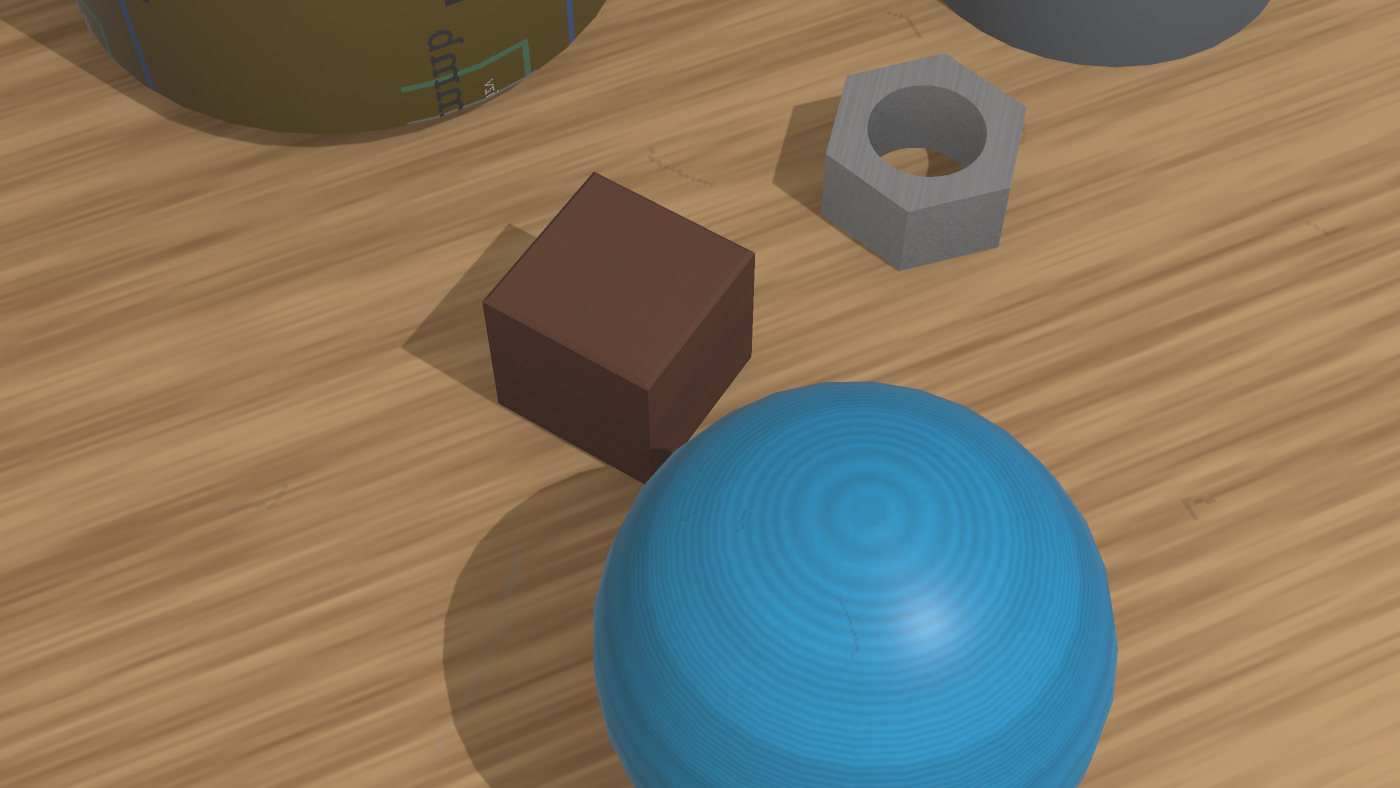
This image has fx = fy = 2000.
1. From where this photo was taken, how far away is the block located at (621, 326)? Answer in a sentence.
That's 9.7 inches.
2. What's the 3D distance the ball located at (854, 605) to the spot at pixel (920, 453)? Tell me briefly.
Straight line: 0.7 inches.
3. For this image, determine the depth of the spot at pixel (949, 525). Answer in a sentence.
The spot at pixel (949, 525) sits about 7.7 inches away.
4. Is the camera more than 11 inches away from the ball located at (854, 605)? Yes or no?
No
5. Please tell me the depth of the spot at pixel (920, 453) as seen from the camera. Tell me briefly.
Roughly 7.9 inches from the viewpoint.
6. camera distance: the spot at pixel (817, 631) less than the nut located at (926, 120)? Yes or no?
Yes
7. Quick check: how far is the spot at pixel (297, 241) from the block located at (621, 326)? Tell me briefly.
Just about 2.5 inches.
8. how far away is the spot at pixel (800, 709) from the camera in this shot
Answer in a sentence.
The spot at pixel (800, 709) sits about 7.5 inches away.
